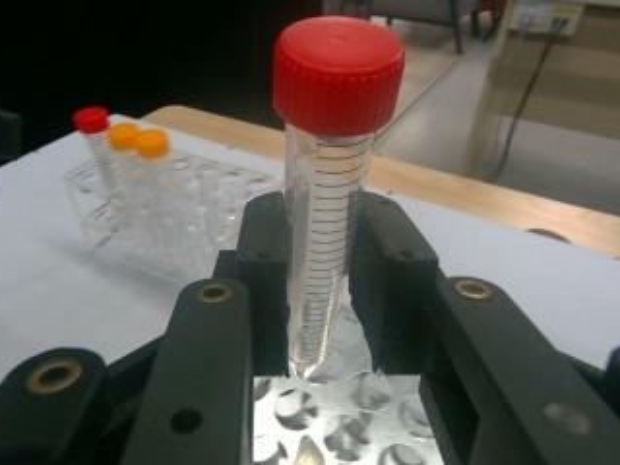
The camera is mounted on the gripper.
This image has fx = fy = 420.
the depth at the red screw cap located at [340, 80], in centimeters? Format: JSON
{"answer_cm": 5.9}
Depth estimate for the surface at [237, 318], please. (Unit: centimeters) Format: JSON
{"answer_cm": 6.5}
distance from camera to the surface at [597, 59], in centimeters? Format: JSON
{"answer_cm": 124.0}
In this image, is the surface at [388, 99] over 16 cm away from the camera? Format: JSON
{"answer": false}
